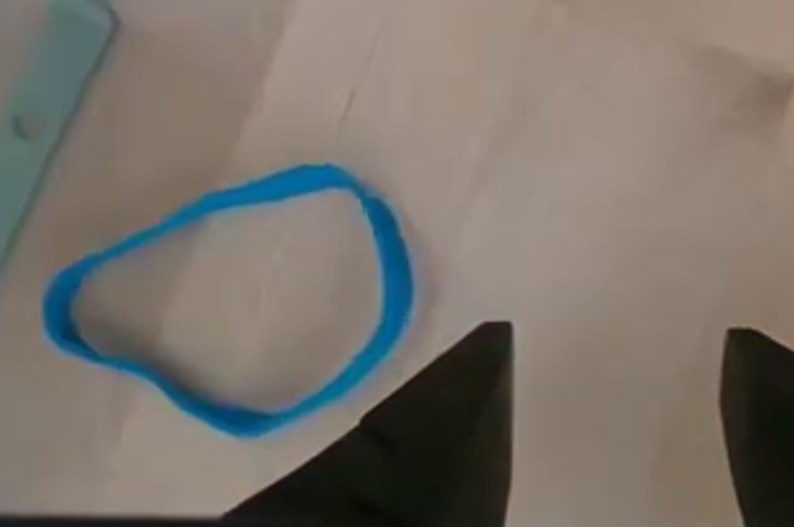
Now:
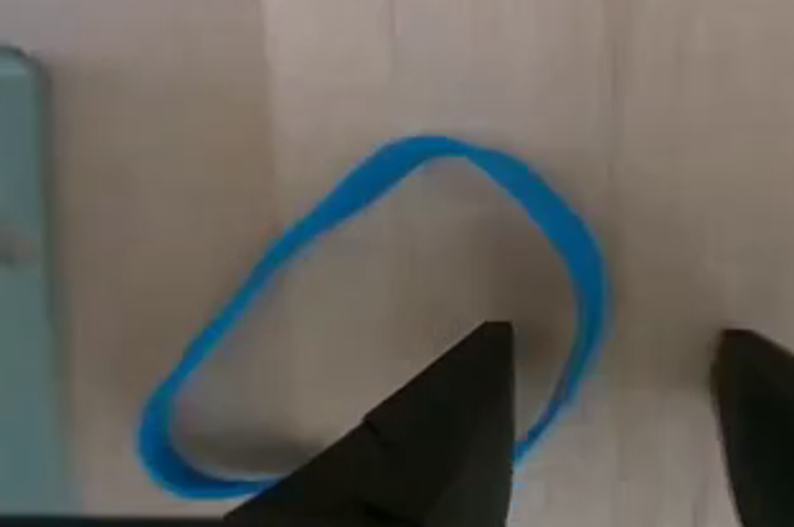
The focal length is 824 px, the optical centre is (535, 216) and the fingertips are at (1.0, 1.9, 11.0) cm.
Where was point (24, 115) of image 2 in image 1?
[90, 51]
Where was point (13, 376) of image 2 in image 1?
out of view
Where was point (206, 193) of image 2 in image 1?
[181, 147]
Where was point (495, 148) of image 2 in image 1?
[380, 197]
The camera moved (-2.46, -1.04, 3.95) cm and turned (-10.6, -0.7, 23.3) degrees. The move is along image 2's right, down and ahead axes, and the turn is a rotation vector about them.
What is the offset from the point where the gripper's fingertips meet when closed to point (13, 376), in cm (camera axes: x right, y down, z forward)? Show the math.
In image 1: out of view, so can't triangulate
Estimated depth ≈ 11.5 cm
Right of the camera = (x - centre x) · depth / focal length = (13 - 535) · 11.5 / 824 = -7.3 cm
Down from the camera = (y - centre y) · depth / focal length = (376 - 216) · 11.5 / 824 = 2.2 cm
Offset = (right, down, depth) - fingertips = (-7.3, 2.2, 11.5) - (1.0, 1.9, 11.0) = (-8.3, 0.3, 0.5) cm
Between the fingers? no
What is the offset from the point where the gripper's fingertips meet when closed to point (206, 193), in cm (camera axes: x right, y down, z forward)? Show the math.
In image 1: (181, 147)
Lens distortion: small
Without the rotation = (181, 147) rotated by (10.6, 0.7, -23.3) degrees = (158, 142)
Shift in y = 142 - 193 = -51 px
Pixels from centre = 142 - 216 = -74 px
Depth = (focal length · move down - pixels from centre · move ahead) / shift = (824 · (-1.04) - (-74) · 3.95) / (-51) = (-856.96 - (-292.3)) / (-51) = -564.66 / (-51) = 11.1 cm
Right of the camera = (x - centre x) · depth / focal length = (206 - 535) · 11.1 / 824 = -4.4 cm
Down from the camera = (y - centre y) · depth / focal length = (193 - 216) · 11.1 / 824 = -0.3 cm
Offset = (right, down, depth) - fingertips = (-4.4, -0.3, 11.1) - (1.0, 1.9, 11.0) = (-5.4, -2.2, 0.1) cm
Between the fingers? no
